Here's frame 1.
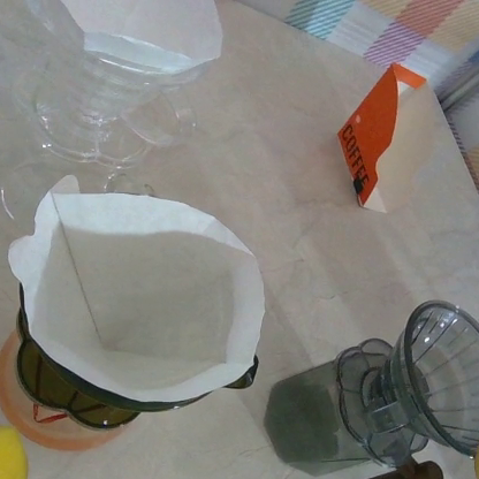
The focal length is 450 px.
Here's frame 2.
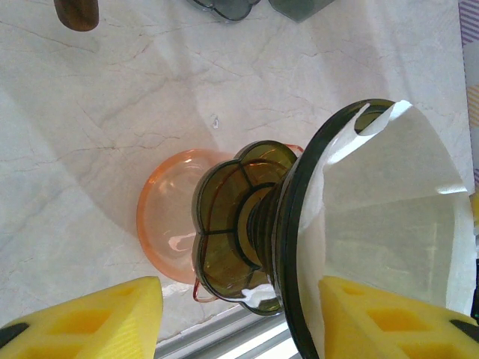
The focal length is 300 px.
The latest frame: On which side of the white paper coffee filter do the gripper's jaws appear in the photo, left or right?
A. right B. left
B. left
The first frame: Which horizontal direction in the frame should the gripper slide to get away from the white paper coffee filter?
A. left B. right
B. right
